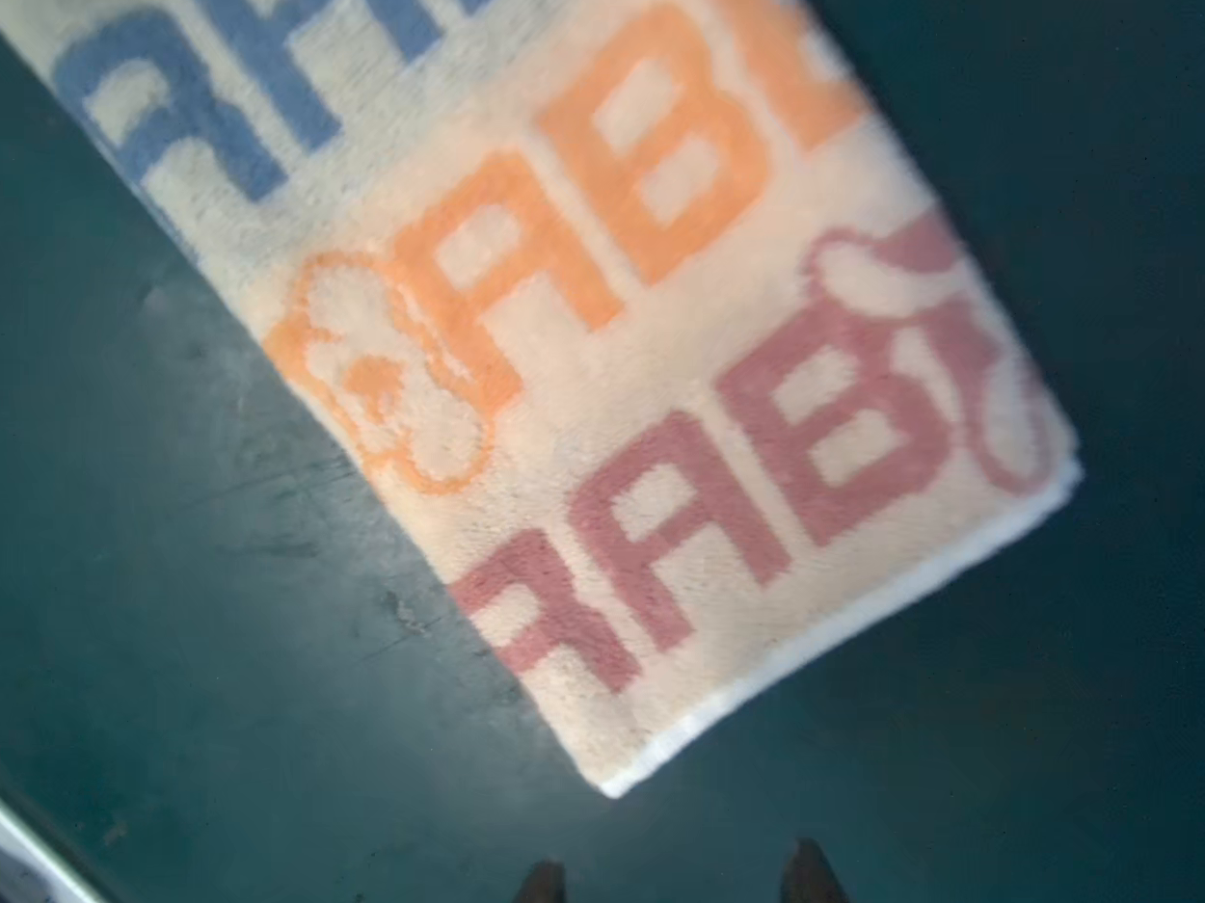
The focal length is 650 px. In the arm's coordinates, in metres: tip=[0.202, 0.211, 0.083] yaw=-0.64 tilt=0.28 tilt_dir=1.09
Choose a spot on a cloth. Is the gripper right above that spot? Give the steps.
Cloth: pixel (567, 227)
Where the gripper would land: (650, 682)
Error right in the picture: about -0.019 m
Error up in the picture: about 0.101 m
Picture right, in the arm's axes = (cos(yaw), sin(yaw)) = (cos(-0.64), sin(-0.64)) = (0.802, -0.597)
Picture up, in the arm's axes = (-sin(yaw), cos(yaw)) = (0.597, 0.802)
Move = error right * picture right + error up * picture up = -0.019 * (0.802, -0.597) + 0.101 * (0.597, 0.802) = (0.045, 0.092) m
New position = tip + move = (0.202, 0.211) + (0.045, 0.092) = (0.247, 0.303) m
Distance to move = sqrt(0.045^2 + 0.092^2) = 0.102 m
Lined up (within 0.02 m)? 0.102 >= 0.02, so no
